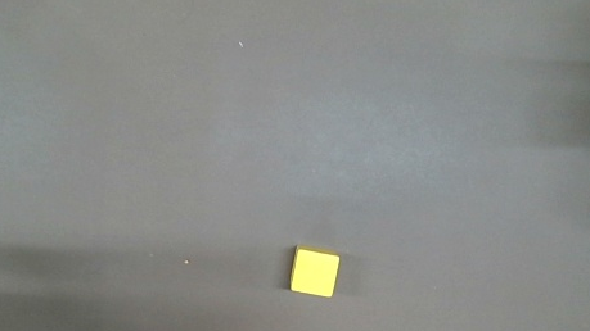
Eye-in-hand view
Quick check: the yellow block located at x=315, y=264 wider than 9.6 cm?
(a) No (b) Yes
(a)
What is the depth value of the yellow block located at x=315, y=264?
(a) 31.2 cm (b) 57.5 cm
(b)
